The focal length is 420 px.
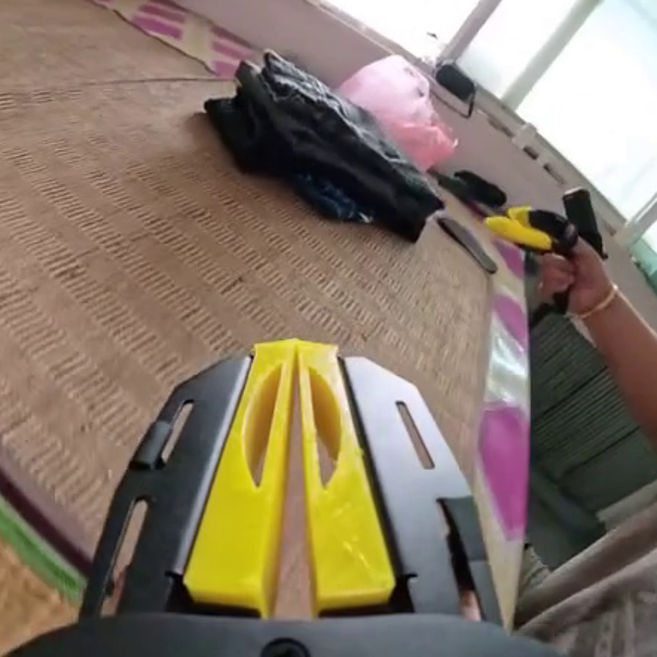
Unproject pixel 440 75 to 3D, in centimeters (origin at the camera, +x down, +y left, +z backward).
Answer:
(-121.9, -55.7, -178.2)

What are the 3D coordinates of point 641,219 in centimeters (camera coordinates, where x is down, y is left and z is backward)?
(-57.9, -166.8, -183.8)

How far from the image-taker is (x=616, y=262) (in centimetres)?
192.3

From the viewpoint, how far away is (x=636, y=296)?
191.4 centimetres

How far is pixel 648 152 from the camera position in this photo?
1.694 m

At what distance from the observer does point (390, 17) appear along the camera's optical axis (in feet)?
5.845

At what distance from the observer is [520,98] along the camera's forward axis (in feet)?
5.908

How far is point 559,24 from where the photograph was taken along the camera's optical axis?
60.52 inches

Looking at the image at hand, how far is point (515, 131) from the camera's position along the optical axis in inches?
73.78

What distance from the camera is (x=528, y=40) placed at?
1641 millimetres

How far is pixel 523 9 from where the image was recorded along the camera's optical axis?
155.5 cm
